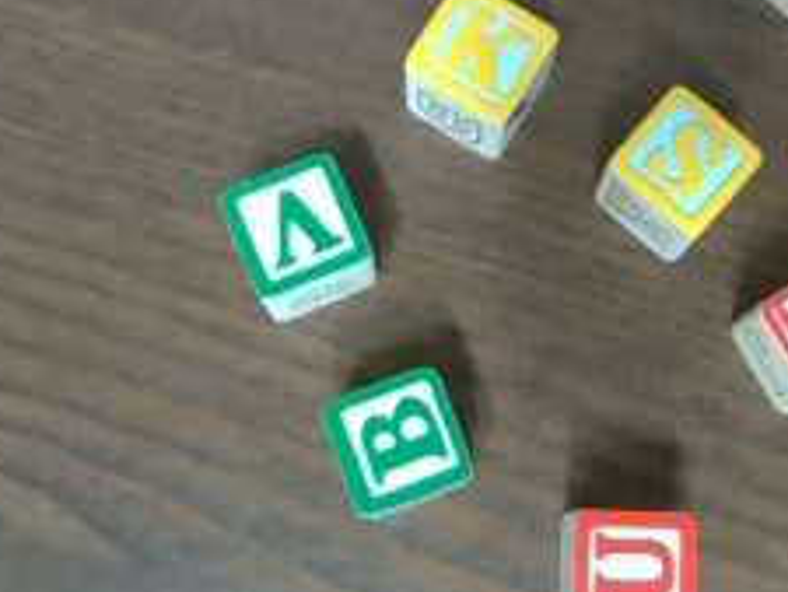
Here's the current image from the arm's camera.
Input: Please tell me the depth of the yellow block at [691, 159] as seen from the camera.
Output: Its depth is about 0.293 meters.
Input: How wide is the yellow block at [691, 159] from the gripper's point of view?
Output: 0.031 meters
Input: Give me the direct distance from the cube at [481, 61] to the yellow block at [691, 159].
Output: Roughly 0.059 meters in a straight line.
